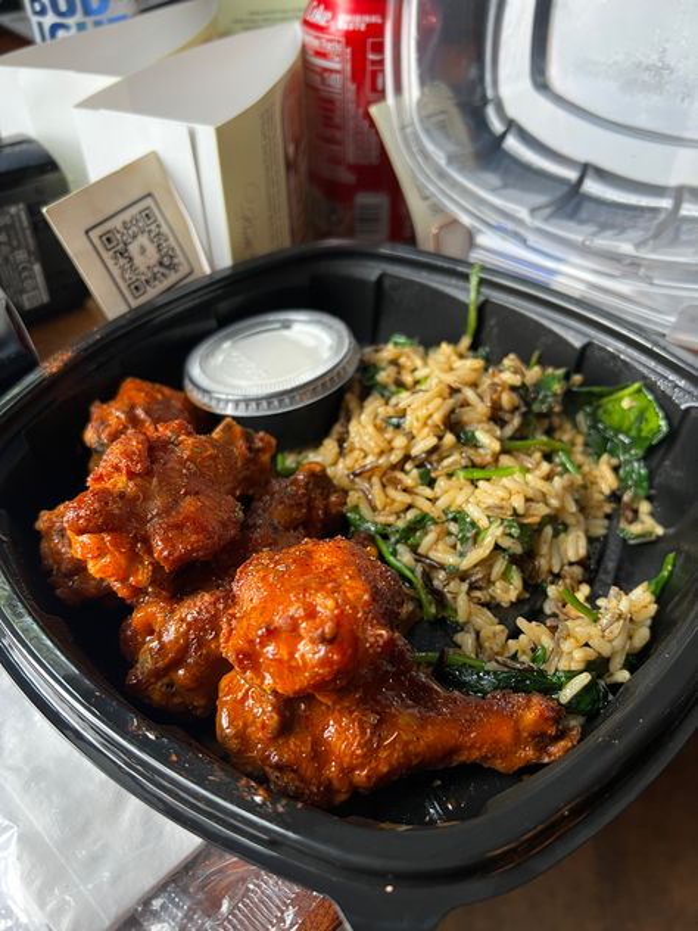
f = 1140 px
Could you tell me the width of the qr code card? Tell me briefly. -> Looks like 4.9 cm.
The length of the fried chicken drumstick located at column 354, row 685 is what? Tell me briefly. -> Somewhere around 9.6 cm.
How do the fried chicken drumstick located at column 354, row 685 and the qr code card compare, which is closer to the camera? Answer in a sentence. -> It's the fried chicken drumstick.
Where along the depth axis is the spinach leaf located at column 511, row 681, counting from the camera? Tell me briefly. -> About 34.3 cm.
